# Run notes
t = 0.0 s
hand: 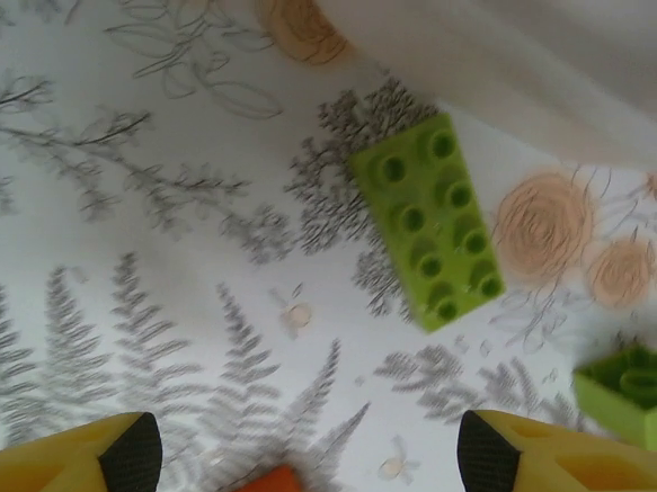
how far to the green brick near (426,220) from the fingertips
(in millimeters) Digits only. 73
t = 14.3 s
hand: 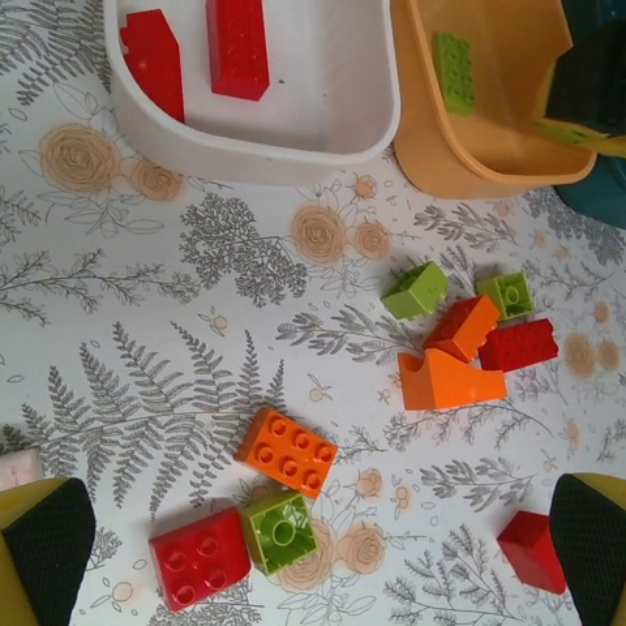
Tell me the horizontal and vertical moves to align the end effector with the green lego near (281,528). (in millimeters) left: 18 and down: 149
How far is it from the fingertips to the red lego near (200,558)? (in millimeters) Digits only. 183
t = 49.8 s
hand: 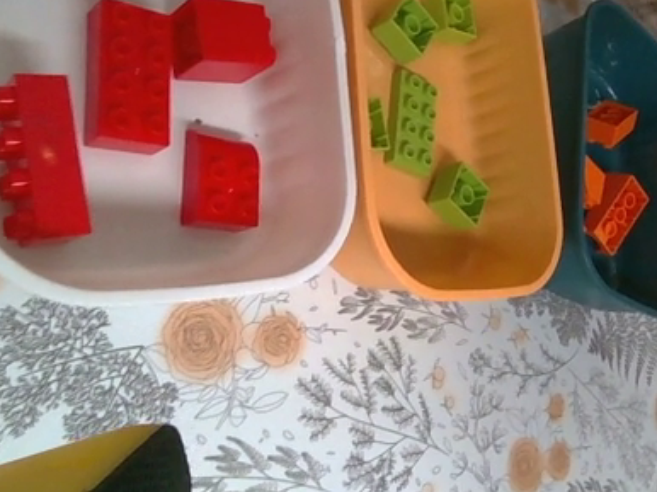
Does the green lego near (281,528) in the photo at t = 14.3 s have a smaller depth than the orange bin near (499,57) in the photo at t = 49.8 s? Yes.
